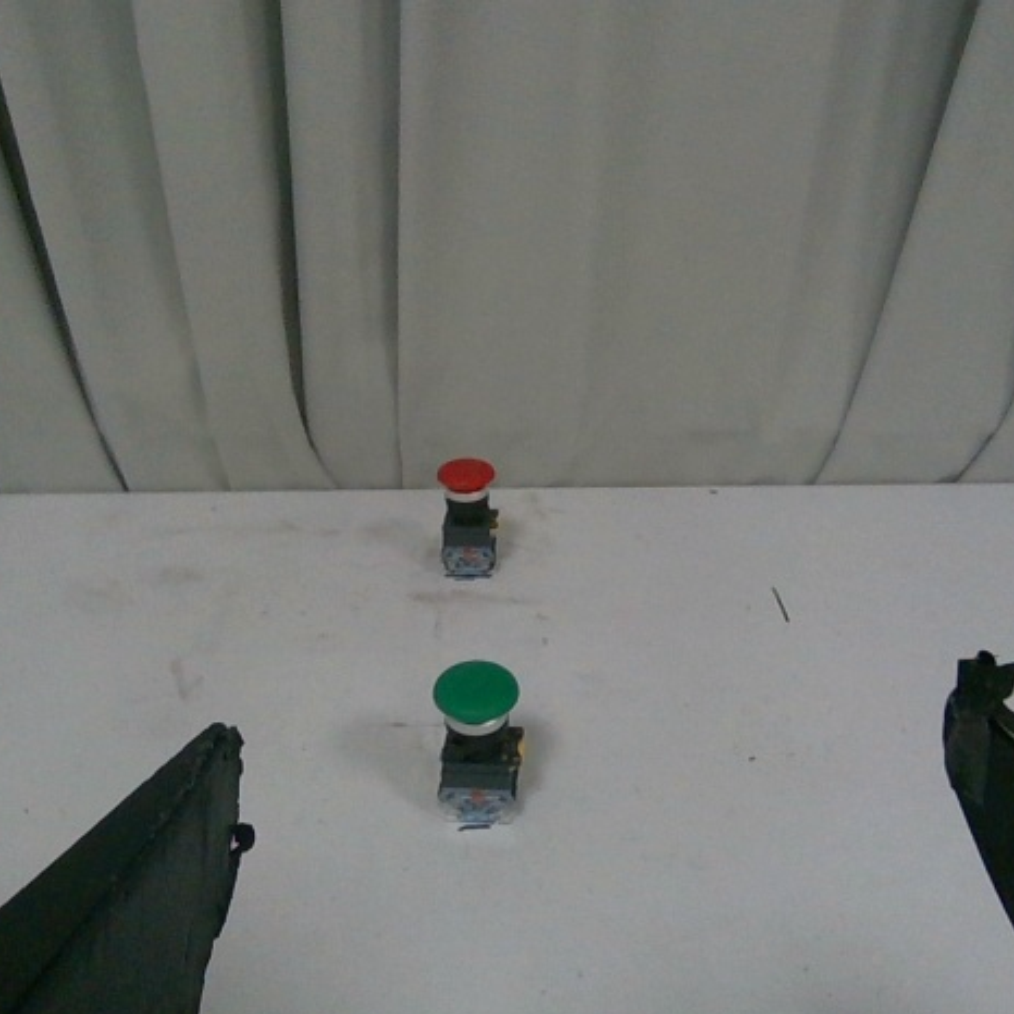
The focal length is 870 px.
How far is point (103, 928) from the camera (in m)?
0.073
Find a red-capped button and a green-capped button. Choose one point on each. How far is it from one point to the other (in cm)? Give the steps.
Red-capped button: at (468, 473), depth ≈ 57.6 cm
Green-capped button: at (477, 690), depth ≈ 38.7 cm
Difference in the image plane ≈ 11.0 cm
Depth difference = 57.6 - 38.7 = 18.9 cm
Straight-line distance = sqrt(difference in the image plane^2 + depth difference^2) = sqrt(11.0^2 + 18.9^2) = 21.9 cm
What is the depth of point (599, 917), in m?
0.376
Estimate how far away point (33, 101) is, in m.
0.528
